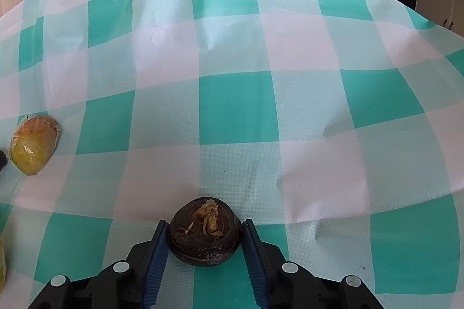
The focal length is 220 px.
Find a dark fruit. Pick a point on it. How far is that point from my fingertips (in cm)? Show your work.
Where the fingertips would meet: at (207, 233), depth ~ 12.9 cm
Dark fruit: at (205, 231), depth ~ 10.7 cm
Forward = object depth - fingertip depth = 10.7 - 12.9 = -2.2 cm
Right of the fingertips ~ -0.1 cm
Down from the fingertips ~ -0.7 cm
Total distance = sqrt(forward**2 + right**2 + down**2) = sqrt((-2.2)**2 + (-0.1)**2 + (-0.7)**2) = 2.3 cm
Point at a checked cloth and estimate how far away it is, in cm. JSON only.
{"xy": [239, 110], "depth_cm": 15.3}
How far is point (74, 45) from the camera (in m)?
0.16
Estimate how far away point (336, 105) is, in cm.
13.4
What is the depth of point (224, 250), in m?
0.10
